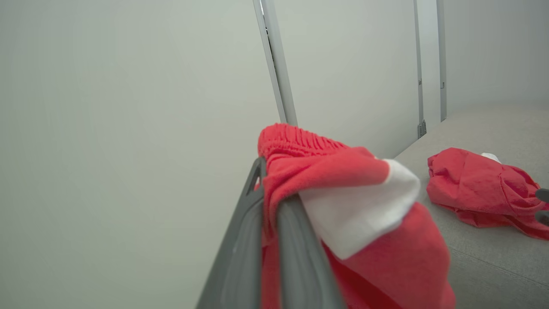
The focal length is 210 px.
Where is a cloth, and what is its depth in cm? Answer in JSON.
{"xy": [485, 189], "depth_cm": 34.3}
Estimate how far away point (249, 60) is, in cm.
64.8
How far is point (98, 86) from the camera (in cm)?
44.1
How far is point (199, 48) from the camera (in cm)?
55.6
